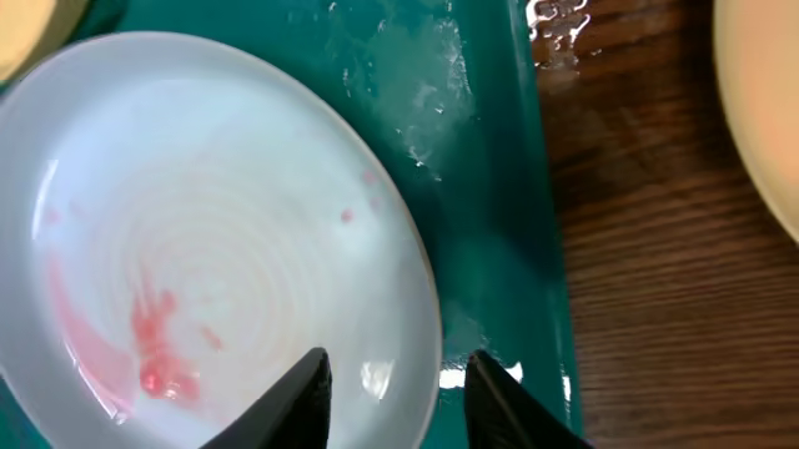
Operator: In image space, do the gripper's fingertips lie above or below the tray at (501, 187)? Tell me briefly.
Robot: In the photo, the gripper's fingertips are below the tray at (501, 187).
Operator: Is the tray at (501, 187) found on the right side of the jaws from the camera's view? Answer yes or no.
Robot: Yes
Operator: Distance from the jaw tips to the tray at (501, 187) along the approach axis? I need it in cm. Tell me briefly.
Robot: Approximately 4.9 centimeters.
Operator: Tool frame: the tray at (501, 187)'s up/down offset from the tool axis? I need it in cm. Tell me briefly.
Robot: Should be 2.8 centimeters up.
